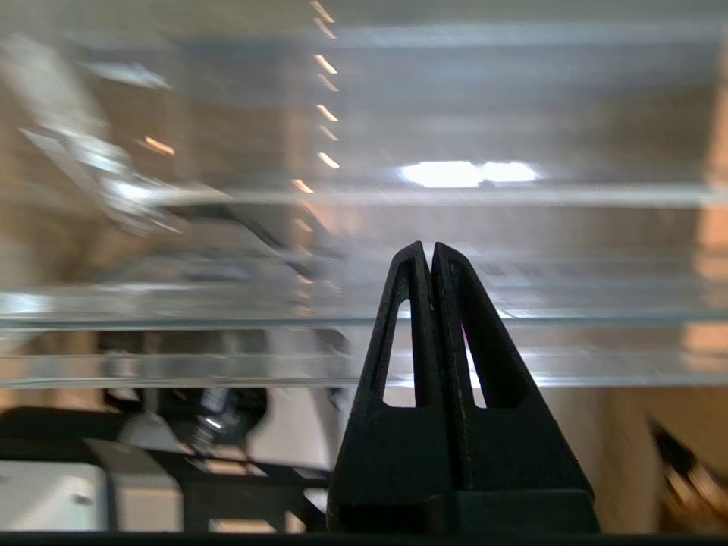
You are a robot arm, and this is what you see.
range to the point at <58, 462>: 48.2 centimetres
distance from the point at <155, 472> to the point at <7, 483>: 12.9 centimetres
lens-to-point at <155, 472> distance: 46.7 centimetres
distance camera to the point at <7, 483>: 46.2 centimetres
the point at <167, 505> range from camera: 46.0 centimetres
est. distance the point at <167, 505> to the point at <58, 462>: 11.7 centimetres
